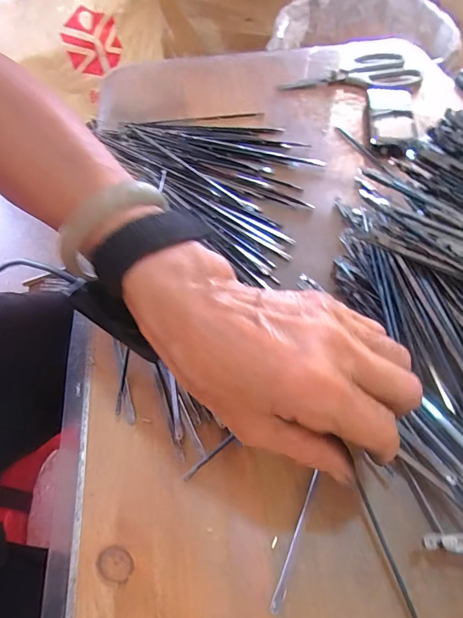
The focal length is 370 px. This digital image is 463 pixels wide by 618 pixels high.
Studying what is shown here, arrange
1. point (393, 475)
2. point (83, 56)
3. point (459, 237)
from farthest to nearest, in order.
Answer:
point (83, 56) > point (459, 237) > point (393, 475)

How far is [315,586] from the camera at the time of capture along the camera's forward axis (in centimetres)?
19.7

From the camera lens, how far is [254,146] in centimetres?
42.6

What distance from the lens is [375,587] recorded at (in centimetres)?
19.6

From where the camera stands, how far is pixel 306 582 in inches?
7.78

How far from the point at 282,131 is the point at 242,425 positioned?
1.263 ft

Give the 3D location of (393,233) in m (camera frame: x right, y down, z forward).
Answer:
(0.113, -0.053, 0.257)

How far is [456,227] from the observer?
25.7cm

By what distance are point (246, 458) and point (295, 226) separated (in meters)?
0.220

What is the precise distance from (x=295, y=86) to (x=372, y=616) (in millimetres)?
558

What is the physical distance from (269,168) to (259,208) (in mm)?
67

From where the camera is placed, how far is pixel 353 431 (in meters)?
0.154

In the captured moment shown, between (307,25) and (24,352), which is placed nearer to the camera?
(24,352)

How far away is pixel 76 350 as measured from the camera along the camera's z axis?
28.4cm

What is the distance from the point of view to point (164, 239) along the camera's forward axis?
0.197m

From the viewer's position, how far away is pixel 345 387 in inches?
5.98

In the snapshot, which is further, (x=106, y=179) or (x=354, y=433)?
(x=106, y=179)

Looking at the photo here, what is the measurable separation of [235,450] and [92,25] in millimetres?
804

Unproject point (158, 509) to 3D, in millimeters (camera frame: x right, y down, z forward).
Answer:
(-44, 120, 223)

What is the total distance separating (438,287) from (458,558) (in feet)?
0.537

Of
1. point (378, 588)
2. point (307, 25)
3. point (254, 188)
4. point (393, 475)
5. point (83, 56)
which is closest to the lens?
point (378, 588)

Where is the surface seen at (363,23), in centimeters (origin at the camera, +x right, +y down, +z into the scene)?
(30.2, -65.1, 84.6)

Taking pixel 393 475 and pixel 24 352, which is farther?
pixel 24 352
